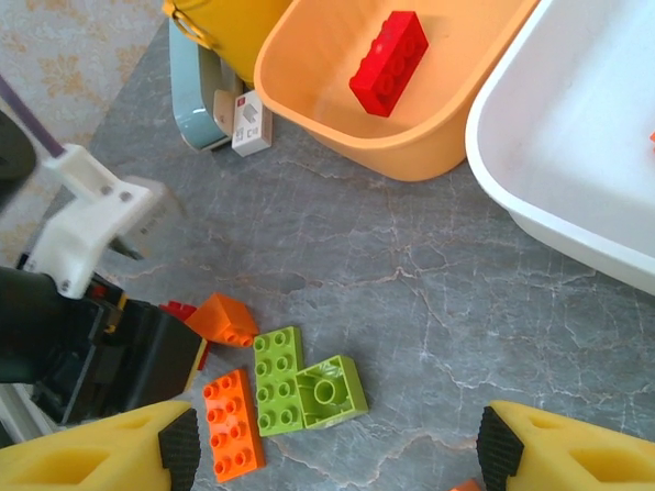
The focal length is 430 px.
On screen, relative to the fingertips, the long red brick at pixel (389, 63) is higher.
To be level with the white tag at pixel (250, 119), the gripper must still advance 31 centimeters.
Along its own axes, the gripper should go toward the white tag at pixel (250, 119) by 7 centimeters to the left and 2 centimeters up.
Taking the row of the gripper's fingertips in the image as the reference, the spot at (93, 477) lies below it.
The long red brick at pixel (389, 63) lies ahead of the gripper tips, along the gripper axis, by 24 centimeters.
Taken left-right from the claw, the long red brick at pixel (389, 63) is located 3 centimeters to the right.
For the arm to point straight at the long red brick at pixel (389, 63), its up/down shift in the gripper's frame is 7 centimeters up.
